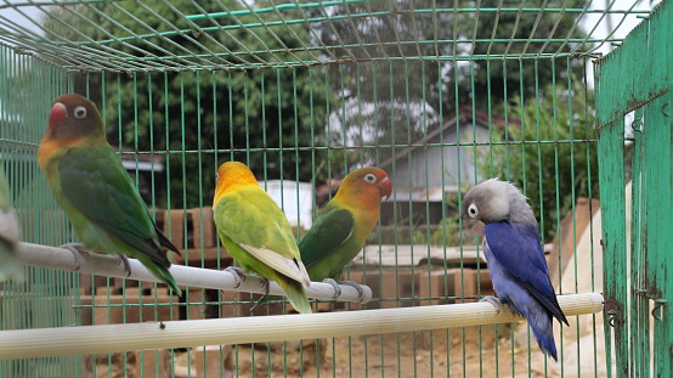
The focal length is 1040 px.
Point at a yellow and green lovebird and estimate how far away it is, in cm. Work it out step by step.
Pixel: (99, 190)
Endpoints: (52, 105), (179, 294)
Size in the image = sqrt((179 - 52)**2 + (294 - 105)**2) = 228 px
Actual size ~ 14.6 cm
Depth = focal length * actual size / size in the image = 1040 * 14.6 / 228 = 66.6 cm
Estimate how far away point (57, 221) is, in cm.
65.3
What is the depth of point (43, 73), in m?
0.668
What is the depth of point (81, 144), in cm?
65.4
